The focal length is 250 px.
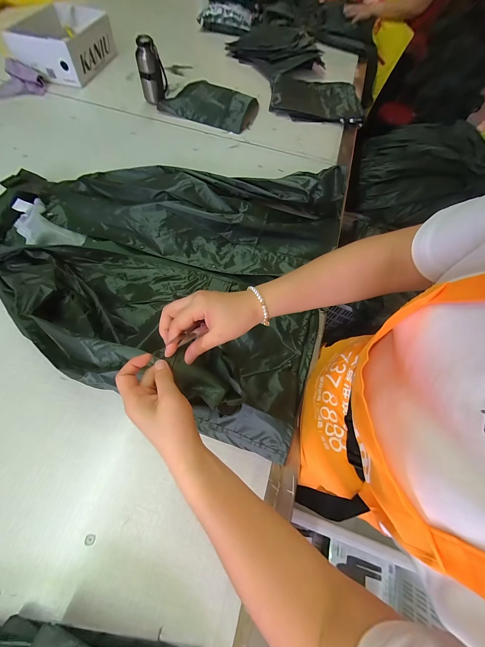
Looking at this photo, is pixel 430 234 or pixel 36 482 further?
pixel 36 482

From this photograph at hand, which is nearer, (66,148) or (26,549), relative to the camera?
(26,549)

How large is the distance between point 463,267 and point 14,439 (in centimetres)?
66.2

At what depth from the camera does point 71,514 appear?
0.378 meters

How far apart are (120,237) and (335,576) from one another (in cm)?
70.0

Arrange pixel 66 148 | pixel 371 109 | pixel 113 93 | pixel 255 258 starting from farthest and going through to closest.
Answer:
1. pixel 371 109
2. pixel 113 93
3. pixel 66 148
4. pixel 255 258

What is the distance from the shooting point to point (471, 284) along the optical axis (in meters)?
0.187

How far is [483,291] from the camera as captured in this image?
0.580 ft

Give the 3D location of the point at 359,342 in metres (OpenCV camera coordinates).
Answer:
(0.186, 0.030, 0.396)

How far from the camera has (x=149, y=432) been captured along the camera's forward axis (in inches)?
9.86

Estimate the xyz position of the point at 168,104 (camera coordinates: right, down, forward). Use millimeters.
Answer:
(-262, -777, 860)

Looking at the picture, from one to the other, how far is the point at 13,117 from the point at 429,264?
126.0 cm

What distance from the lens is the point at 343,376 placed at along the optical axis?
1.213 ft

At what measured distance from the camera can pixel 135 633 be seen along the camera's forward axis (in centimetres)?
32.8

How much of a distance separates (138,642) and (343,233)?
1540mm

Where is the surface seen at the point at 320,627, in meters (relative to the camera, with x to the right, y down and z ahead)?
(0.062, 0.243, 0.203)

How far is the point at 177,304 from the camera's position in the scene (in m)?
0.300

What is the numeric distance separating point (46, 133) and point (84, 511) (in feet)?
3.733

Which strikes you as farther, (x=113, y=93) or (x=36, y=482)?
(x=113, y=93)

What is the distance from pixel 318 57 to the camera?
1142 millimetres

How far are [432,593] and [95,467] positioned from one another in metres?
0.447

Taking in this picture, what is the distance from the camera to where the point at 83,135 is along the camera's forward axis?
0.855m

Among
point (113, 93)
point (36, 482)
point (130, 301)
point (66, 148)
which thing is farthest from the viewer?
point (113, 93)
